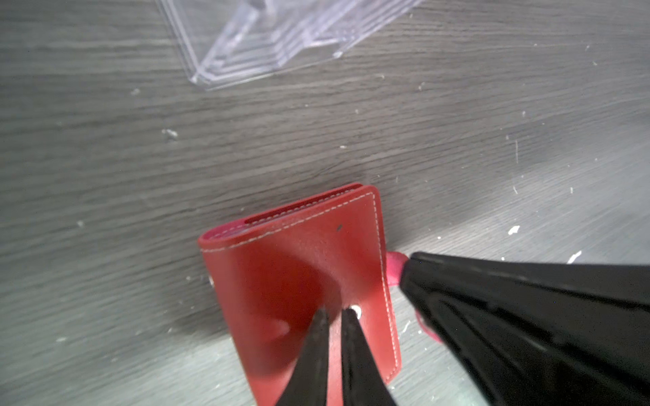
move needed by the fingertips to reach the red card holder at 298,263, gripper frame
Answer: left by 1.1 cm, up by 3.0 cm and forward by 0.3 cm
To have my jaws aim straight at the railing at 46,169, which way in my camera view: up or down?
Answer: no railing in view
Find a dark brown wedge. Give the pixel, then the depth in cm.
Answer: not in this picture
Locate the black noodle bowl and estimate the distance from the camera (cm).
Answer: can't see any black noodle bowl
